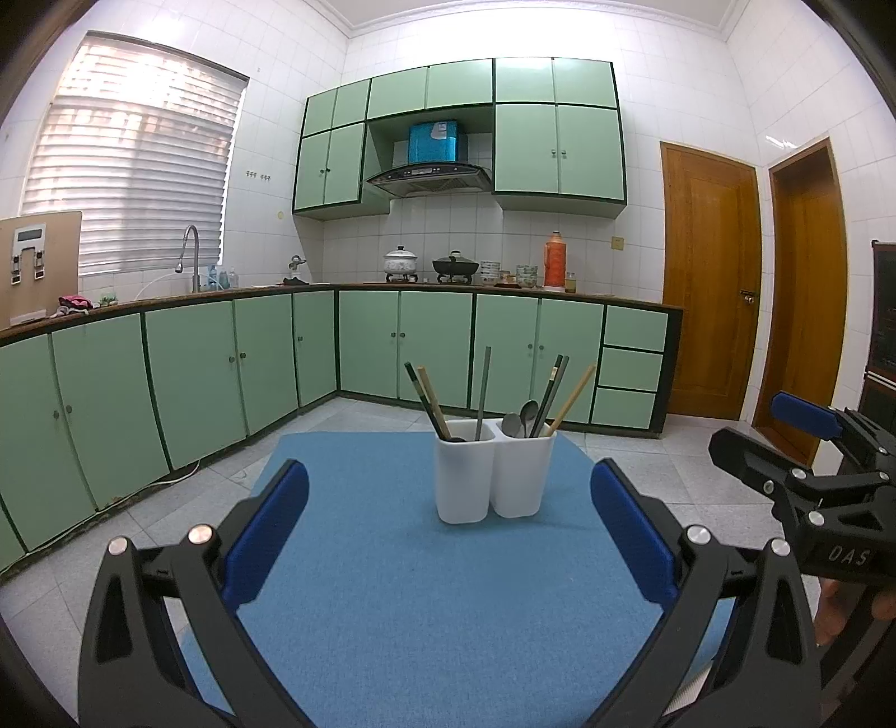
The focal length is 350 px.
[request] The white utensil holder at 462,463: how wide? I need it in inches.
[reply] Roughly 3 in.
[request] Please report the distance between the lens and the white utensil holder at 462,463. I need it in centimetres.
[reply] The depth is 39 cm.
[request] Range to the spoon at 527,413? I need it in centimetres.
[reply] Looks like 45 cm.
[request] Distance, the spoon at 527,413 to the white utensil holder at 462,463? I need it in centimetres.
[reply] The distance is about 12 cm.
